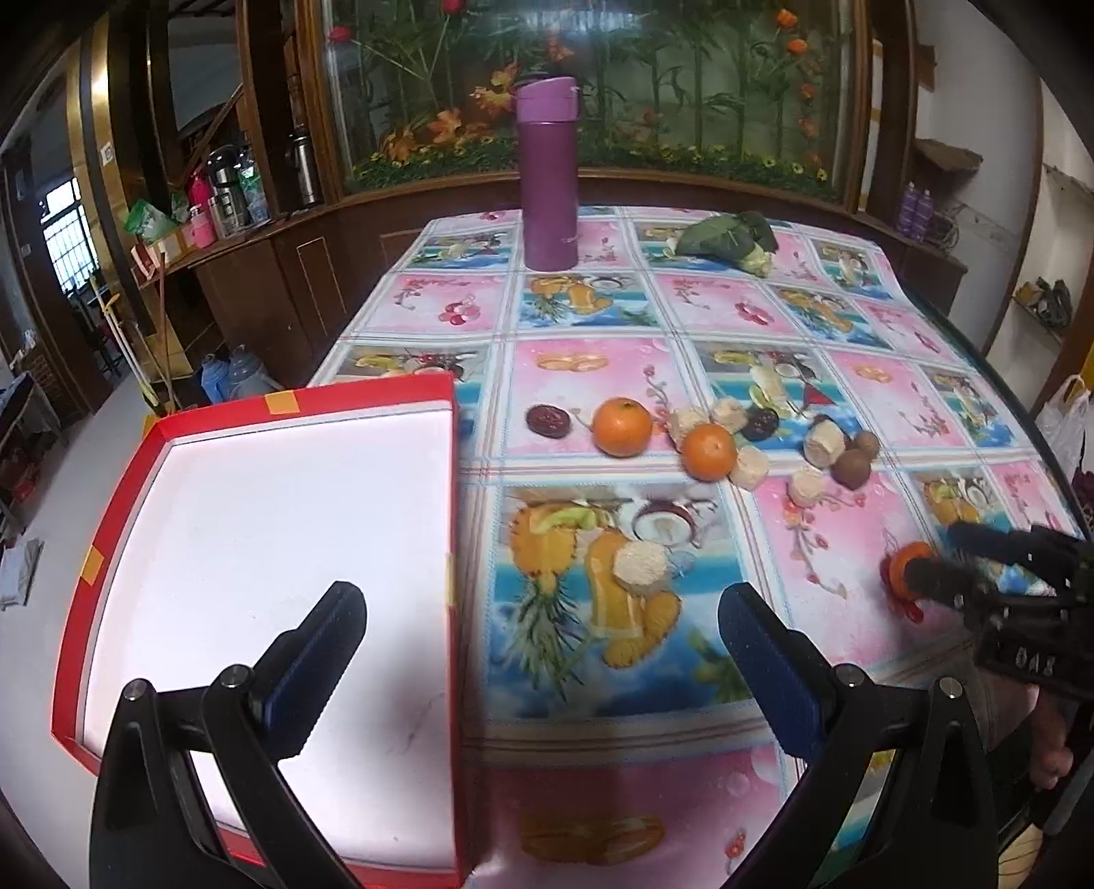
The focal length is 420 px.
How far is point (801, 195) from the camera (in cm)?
103.1
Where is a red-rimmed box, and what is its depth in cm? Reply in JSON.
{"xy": [332, 483], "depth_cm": 22.7}
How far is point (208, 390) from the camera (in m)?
1.242
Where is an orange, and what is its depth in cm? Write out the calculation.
Pixel: (621, 421)
Edges: (593, 418), (651, 437)
Span in the image = sqrt((651 - 593)**2 + (437 - 418)**2) = 61 px
Physical span ~ 3.6 cm
Distance from the camera = focal length * physical span / span in the image = 420 * 3.6 / 61 = 24.8 cm
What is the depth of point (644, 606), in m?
0.185
